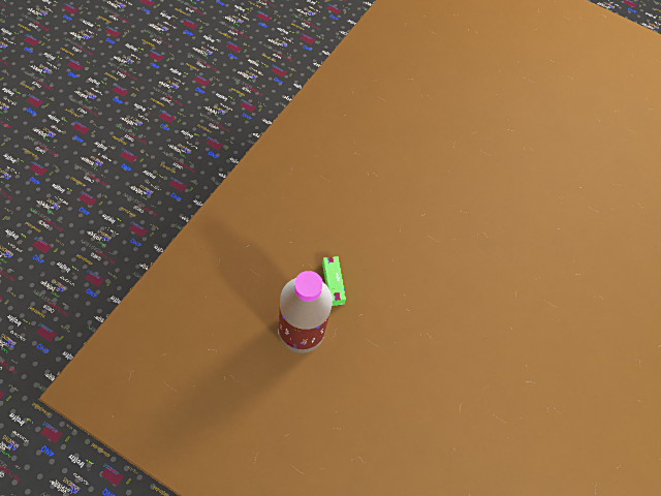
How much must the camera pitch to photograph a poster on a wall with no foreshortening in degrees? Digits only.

62

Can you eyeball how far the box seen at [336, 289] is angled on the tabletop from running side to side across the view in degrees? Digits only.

81

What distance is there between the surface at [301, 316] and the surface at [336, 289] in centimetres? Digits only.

13.0

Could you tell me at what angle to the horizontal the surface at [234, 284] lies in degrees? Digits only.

0

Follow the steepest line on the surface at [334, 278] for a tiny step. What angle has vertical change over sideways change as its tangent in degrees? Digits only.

0

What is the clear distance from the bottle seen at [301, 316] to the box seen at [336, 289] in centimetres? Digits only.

2.1

